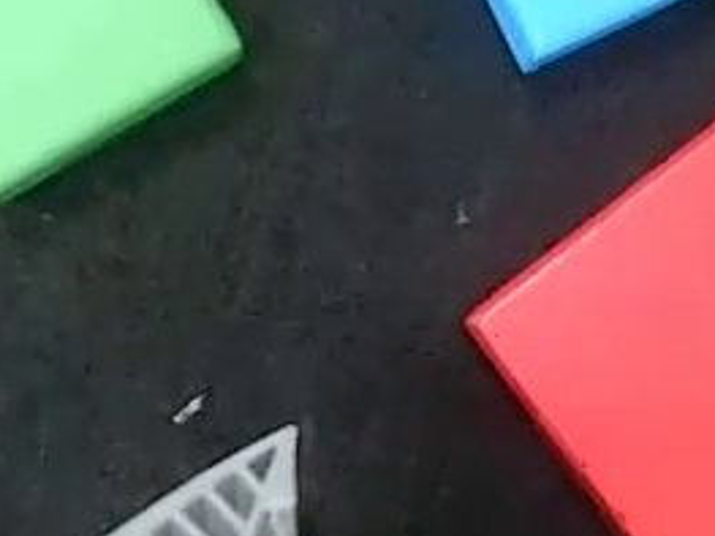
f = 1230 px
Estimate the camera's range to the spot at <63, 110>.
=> Depth: 143 millimetres.
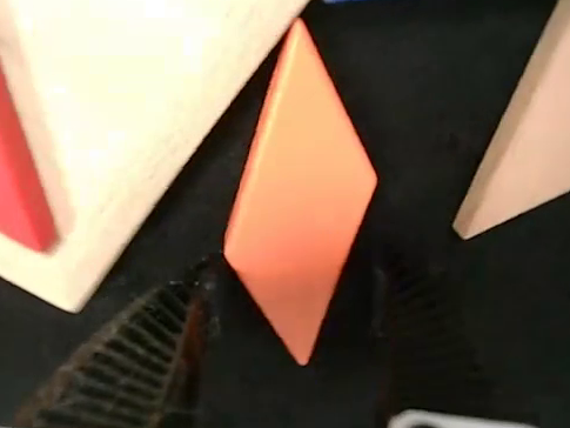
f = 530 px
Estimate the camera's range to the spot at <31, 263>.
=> Depth: 116 millimetres.
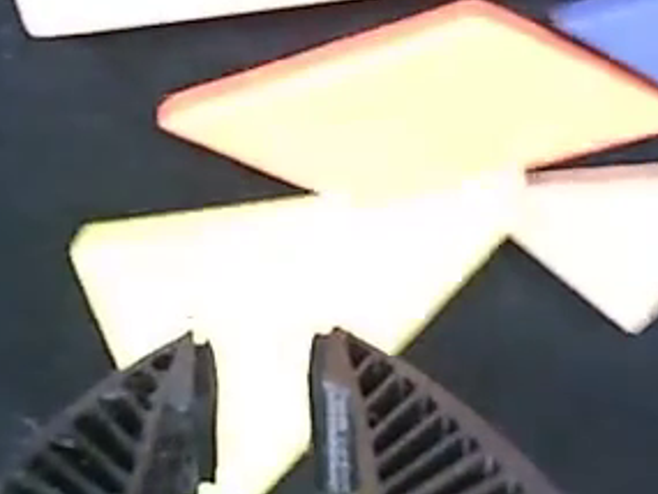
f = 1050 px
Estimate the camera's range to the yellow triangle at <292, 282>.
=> Depth: 174 millimetres.
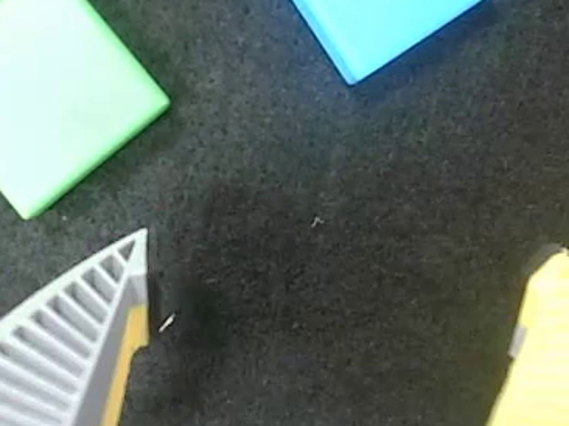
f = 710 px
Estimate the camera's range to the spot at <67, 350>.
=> Depth: 96 millimetres.
